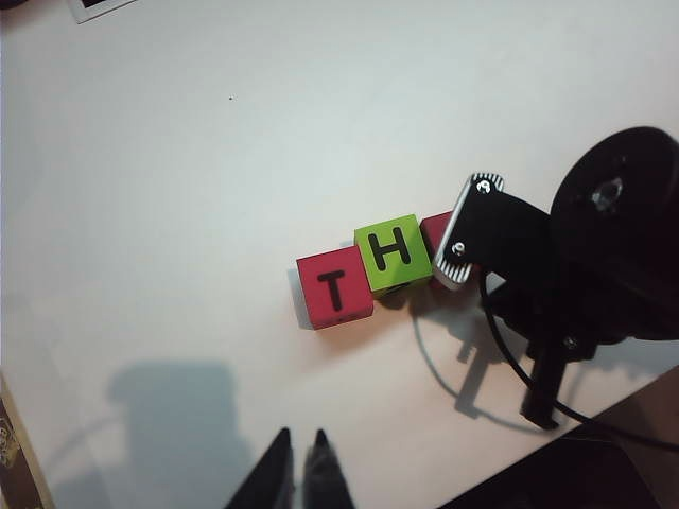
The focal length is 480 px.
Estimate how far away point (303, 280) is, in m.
0.367
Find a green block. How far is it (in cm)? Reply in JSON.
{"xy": [394, 251], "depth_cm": 37.3}
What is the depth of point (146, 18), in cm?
48.9
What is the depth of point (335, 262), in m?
0.371
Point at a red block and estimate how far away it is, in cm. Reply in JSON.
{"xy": [334, 288], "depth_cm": 36.6}
